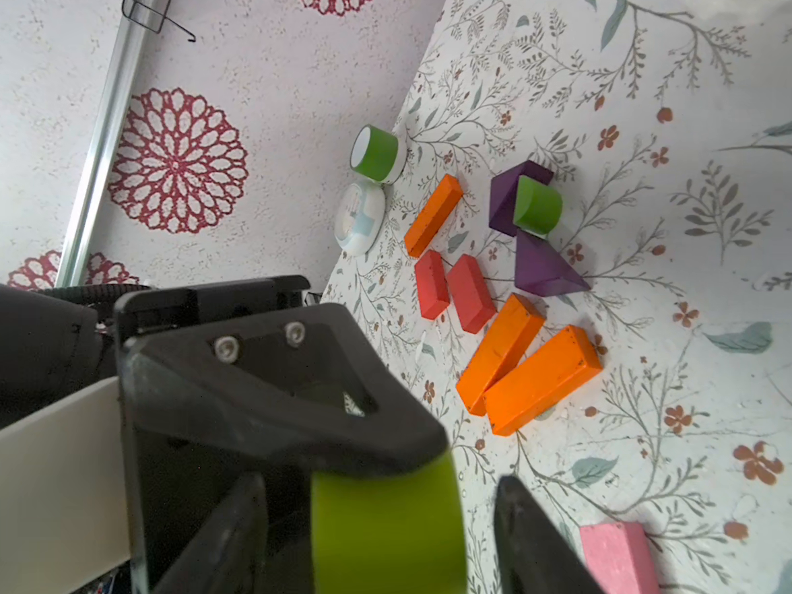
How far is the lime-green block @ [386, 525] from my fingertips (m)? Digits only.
0.011

